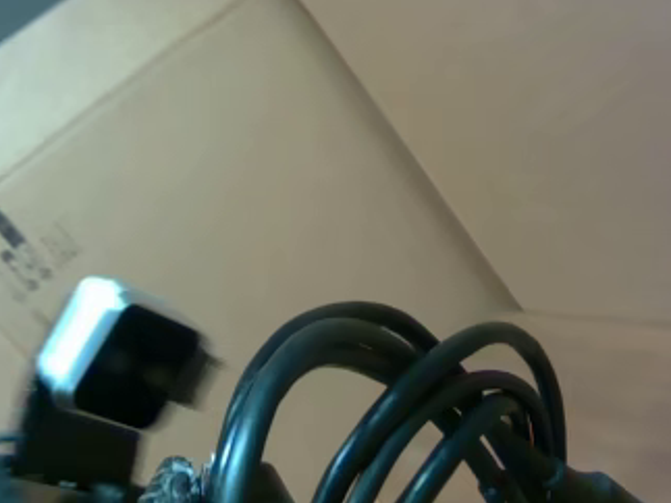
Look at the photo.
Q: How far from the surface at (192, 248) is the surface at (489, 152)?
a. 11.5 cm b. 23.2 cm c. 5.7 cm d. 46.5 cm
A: d
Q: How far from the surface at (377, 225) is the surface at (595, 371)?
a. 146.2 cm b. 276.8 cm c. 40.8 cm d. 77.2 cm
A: c
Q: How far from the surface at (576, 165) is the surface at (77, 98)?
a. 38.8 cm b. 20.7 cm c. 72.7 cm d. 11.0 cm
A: c
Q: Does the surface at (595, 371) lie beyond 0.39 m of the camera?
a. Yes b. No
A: a
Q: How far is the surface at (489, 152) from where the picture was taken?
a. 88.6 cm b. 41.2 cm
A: a
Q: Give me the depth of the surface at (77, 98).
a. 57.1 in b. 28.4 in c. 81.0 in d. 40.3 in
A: d
